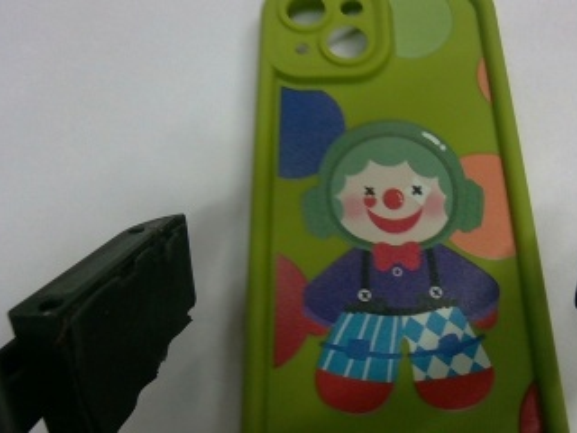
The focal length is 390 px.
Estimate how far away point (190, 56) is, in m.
0.133
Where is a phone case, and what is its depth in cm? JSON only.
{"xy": [399, 332], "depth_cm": 9.8}
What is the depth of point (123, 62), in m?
0.133
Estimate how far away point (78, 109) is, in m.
0.128
